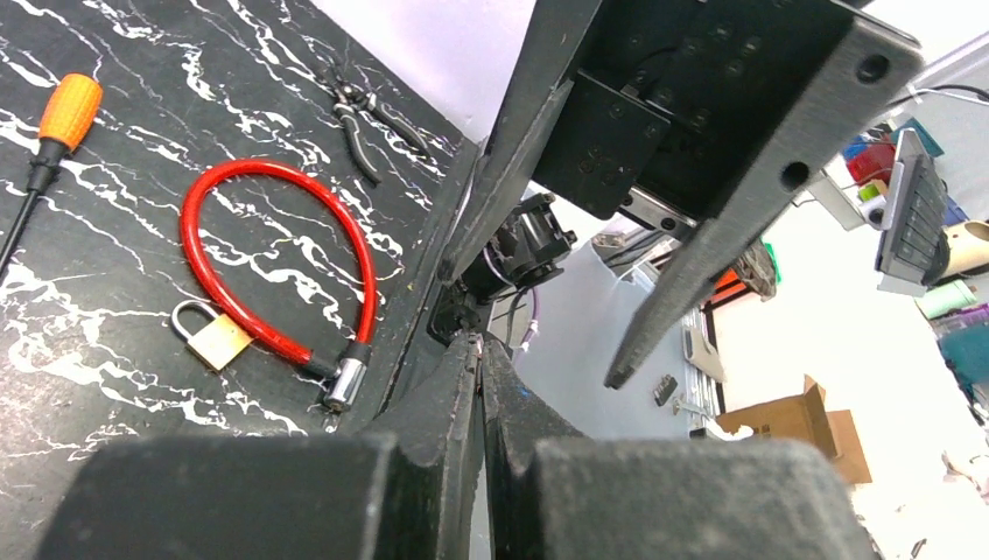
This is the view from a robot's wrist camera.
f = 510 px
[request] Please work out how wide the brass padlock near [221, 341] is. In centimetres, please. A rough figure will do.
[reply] 3 centimetres
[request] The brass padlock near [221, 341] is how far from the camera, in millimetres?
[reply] 385 millimetres
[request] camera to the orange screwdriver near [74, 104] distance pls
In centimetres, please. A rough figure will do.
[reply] 37 centimetres
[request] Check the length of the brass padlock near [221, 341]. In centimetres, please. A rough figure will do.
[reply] 6 centimetres
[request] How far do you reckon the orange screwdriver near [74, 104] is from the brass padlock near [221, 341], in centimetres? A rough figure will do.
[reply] 21 centimetres
